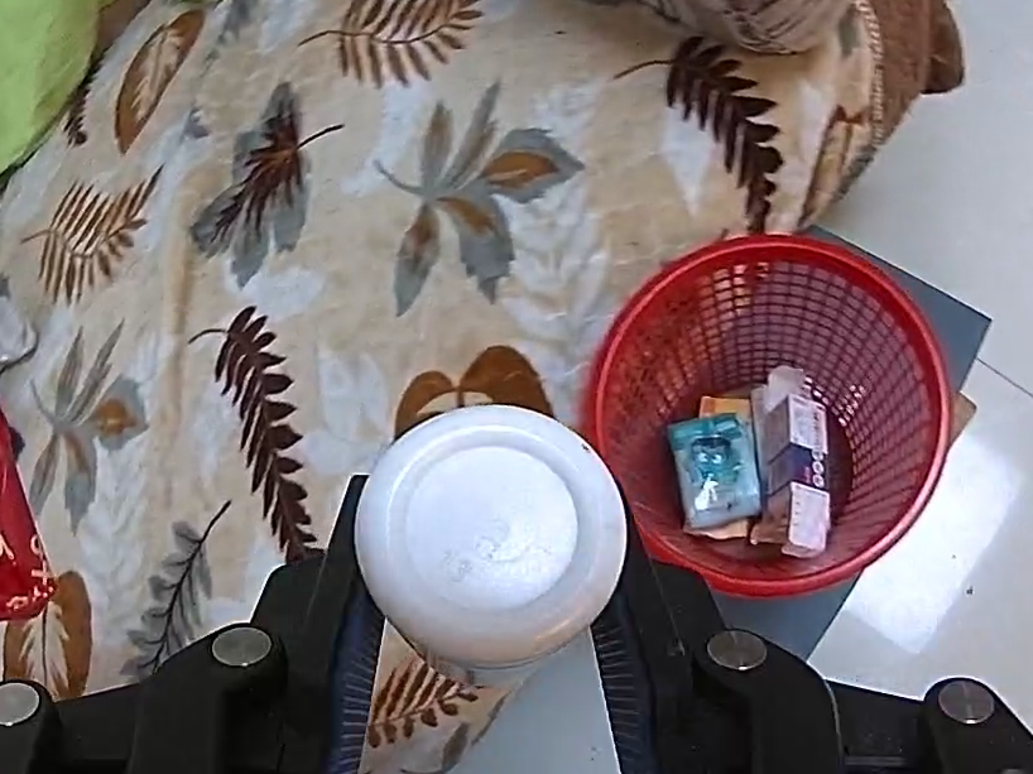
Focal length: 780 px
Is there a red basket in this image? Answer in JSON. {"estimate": true}
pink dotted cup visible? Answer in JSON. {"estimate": false}
